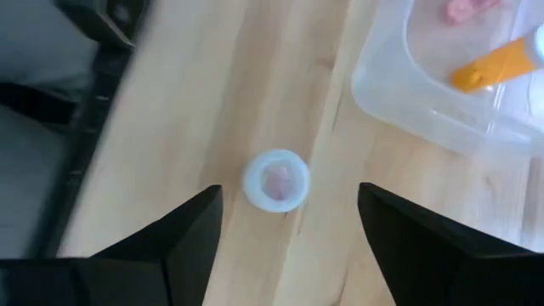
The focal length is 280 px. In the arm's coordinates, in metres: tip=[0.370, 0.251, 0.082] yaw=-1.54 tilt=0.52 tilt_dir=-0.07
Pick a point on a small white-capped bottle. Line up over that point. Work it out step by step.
Small white-capped bottle: at (276, 180)
Spot straight below the gripper: (281, 198)
Gap right in the picture ≈ -0.003 m
Gap up in the picture ≈ 0.011 m
Picture right, in the arm's axes = (cos(yaw), sin(yaw)) = (cos(-1.54), sin(-1.54)) = (0.031, -1.000)
Picture up, in the arm's axes = (-sin(yaw), cos(yaw)) = (1.000, 0.031)
Move = gap right × picture right + gap up × picture up = -0.003 × (0.031, -1.000) + 0.011 × (1.000, 0.031) = (0.011, 0.003) m
Goal = tip + move = (0.370, 0.251) + (0.011, 0.003) = (0.381, 0.254) m
Length of the move = √(0.011² + 0.003²) = 0.011 m
Lined up before the move (within 0.02 m)? 0.011 < 0.02, so yes
